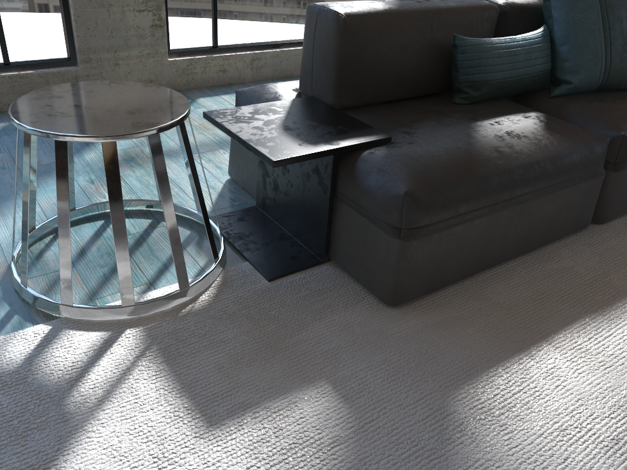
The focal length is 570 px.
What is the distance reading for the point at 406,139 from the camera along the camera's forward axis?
1.71 meters

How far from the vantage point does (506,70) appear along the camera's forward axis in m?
2.05

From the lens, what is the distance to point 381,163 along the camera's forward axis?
1558 millimetres

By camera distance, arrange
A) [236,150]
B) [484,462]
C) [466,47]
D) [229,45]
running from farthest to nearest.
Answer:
[229,45] → [236,150] → [466,47] → [484,462]

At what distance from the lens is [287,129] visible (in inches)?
66.0

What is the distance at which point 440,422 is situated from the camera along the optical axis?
1.26 metres

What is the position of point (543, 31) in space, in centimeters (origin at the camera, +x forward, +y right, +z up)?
(222, 90, 80)

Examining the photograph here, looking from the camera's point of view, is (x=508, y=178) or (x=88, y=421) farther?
(x=508, y=178)

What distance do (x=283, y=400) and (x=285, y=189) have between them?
0.77 m

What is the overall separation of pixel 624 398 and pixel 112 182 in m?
1.34

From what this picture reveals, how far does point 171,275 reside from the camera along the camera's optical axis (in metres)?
1.68

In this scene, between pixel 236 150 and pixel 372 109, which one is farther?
pixel 236 150

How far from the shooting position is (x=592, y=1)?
2.17 m

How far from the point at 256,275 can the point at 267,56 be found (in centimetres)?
209

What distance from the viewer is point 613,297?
172 cm

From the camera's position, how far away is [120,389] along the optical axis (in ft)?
4.21

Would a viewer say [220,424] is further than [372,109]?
No

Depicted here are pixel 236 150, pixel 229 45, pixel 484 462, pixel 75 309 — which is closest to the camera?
pixel 484 462

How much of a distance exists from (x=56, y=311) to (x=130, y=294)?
200 millimetres

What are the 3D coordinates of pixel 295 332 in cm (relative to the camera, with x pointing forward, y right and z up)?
(149, -5, -26)

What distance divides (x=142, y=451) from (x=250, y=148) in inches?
31.8

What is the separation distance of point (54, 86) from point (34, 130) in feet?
1.09

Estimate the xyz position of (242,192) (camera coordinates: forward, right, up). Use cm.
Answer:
(217, -27, 16)
